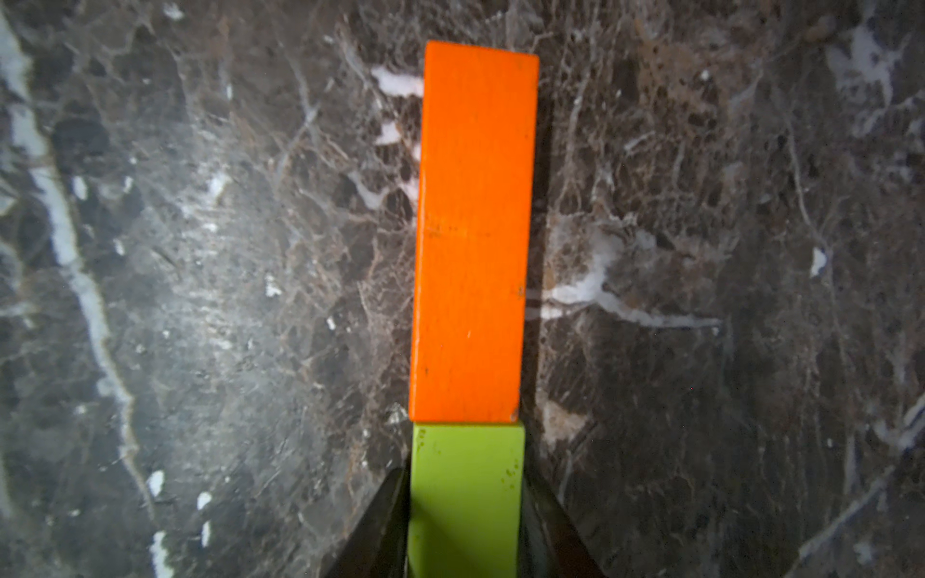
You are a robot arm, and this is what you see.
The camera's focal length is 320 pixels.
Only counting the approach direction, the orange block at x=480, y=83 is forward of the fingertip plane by 32mm.
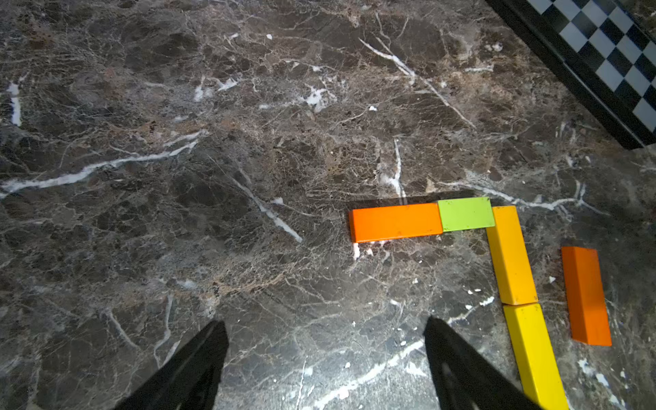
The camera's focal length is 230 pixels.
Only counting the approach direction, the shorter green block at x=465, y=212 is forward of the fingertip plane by 138mm.
